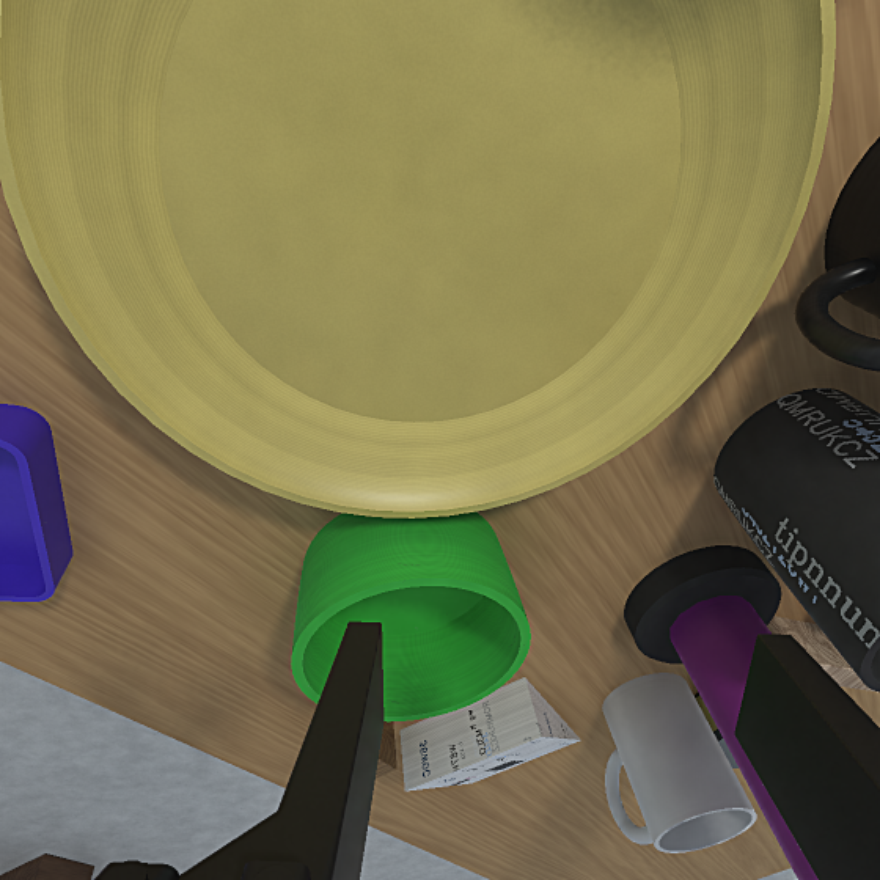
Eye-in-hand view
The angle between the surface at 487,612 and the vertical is 3°.
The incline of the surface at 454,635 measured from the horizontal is 87°.
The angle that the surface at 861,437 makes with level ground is 88°.
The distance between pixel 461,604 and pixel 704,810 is 193 mm.
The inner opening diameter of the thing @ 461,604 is 99 mm.
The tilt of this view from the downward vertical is 37°.
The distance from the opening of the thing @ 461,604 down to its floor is 47 mm.
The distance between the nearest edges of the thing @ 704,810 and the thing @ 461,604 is 157 mm.
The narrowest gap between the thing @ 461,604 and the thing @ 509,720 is 89 mm.
